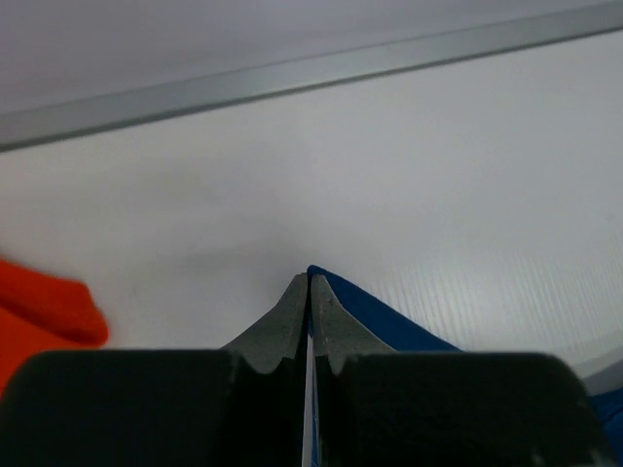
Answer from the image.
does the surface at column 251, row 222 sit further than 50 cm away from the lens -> No.
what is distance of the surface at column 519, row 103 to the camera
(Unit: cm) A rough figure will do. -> About 29 cm.
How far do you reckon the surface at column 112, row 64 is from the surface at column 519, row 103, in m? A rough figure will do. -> About 0.29 m.
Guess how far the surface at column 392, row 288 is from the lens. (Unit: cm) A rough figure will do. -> About 27 cm.
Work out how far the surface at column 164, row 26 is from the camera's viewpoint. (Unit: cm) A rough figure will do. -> About 23 cm.
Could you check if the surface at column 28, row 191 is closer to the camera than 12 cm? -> No.
